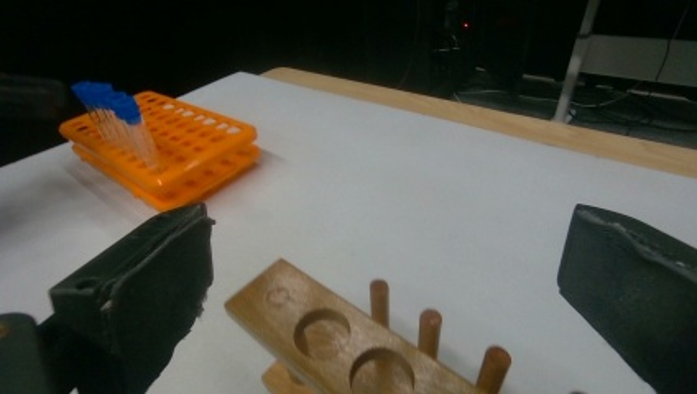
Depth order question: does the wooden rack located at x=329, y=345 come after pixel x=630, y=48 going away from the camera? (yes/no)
No.
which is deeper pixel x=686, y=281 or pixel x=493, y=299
pixel x=493, y=299
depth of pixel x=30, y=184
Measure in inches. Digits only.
16.7
